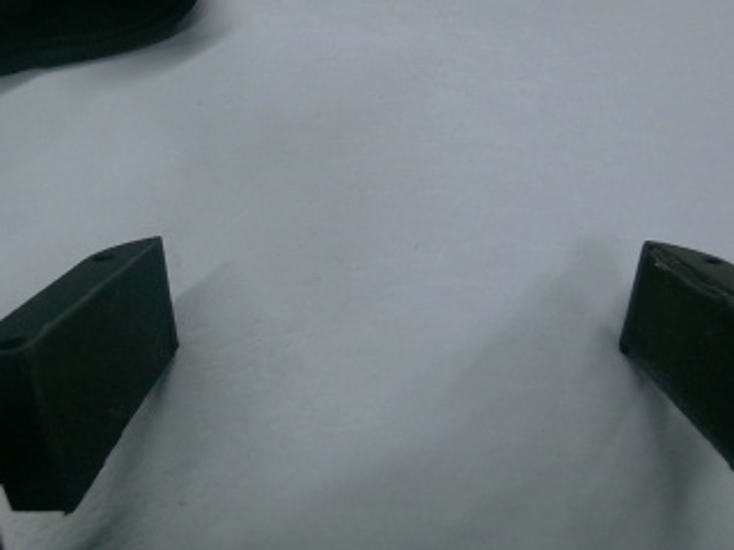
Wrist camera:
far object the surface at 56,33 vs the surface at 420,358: surface at 56,33
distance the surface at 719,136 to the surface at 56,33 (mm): 171
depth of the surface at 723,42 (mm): 136
